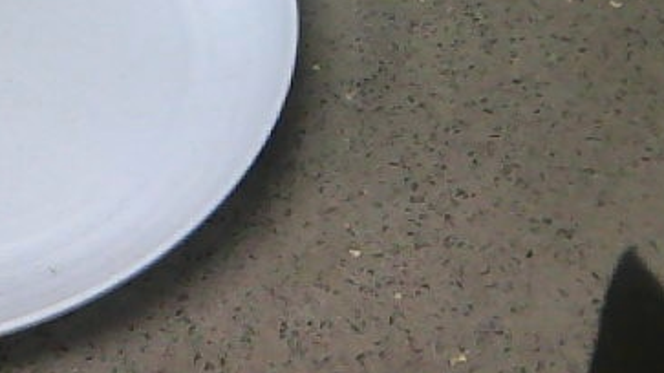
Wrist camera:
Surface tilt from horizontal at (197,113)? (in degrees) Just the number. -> 22
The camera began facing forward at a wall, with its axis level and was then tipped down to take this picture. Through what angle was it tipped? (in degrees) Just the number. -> 59
